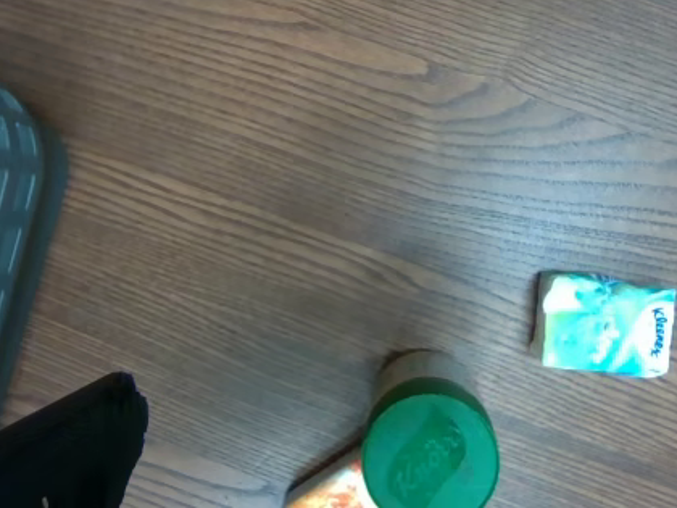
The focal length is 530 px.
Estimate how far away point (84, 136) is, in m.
0.332
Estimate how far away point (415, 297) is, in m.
0.325
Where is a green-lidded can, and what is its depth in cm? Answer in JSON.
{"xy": [431, 457], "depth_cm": 23.9}
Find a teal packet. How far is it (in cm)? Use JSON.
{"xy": [606, 316], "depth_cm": 29.4}
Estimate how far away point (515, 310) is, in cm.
32.3
